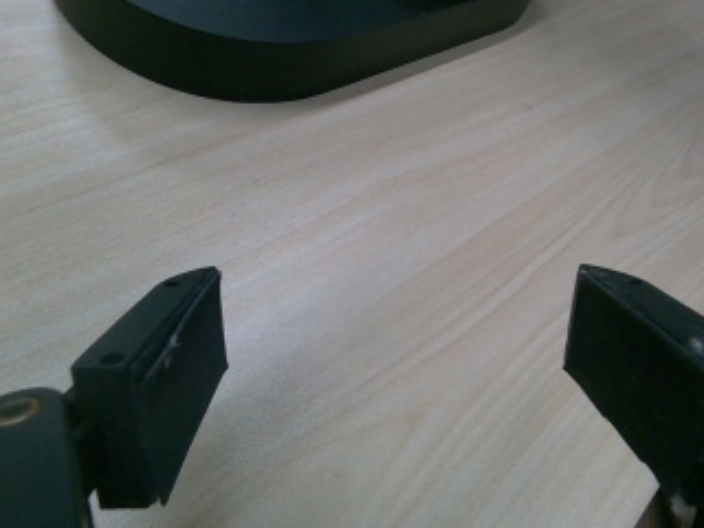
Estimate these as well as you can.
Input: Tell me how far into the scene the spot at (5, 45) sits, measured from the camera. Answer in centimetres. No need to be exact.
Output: Roughly 17 centimetres from the viewpoint.
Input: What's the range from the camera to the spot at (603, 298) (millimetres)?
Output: Its depth is about 85 millimetres.
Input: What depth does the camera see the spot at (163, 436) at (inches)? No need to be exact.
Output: 3 inches.
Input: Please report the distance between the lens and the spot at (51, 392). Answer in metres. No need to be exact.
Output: It's roughly 0.07 metres from the lens.
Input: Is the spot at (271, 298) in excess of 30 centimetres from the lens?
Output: no
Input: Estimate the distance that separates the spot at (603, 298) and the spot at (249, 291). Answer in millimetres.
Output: 105 millimetres
